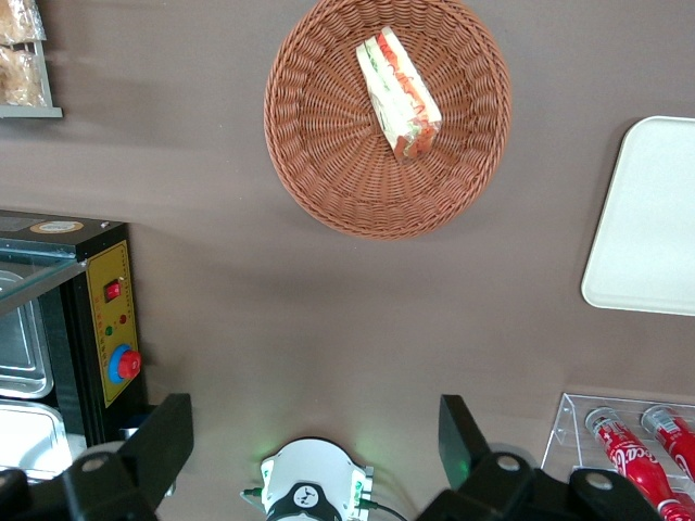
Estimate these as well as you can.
Question: distance from camera to the red button seen at (x=113, y=291)?
1. 60 cm
2. 36 cm
Answer: 1

Question: Tell me how far into the scene the sandwich seen at (x=399, y=93) sits, measured from the camera.
1. 44 cm
2. 67 cm
Answer: 1

Question: Report the depth value at the cream tray seen at (x=652, y=217).
1. 57 cm
2. 162 cm
3. 96 cm
Answer: 1

Question: Measure the straight-line distance from pixel (x=140, y=72) to the round reddish-brown basket seen at (x=316, y=142).
1. 25 cm
2. 13 cm
3. 49 cm
Answer: 1

Question: How far is the round reddish-brown basket seen at (x=316, y=142) from where the picture was taken?
1. 56 cm
2. 102 cm
Answer: 1

Question: Give me the depth of pixel (x=525, y=399).
1. 69 cm
2. 126 cm
Answer: 1

Question: In this picture, how far from the camera is pixel (x=329, y=371)?
1. 112 cm
2. 69 cm
Answer: 2

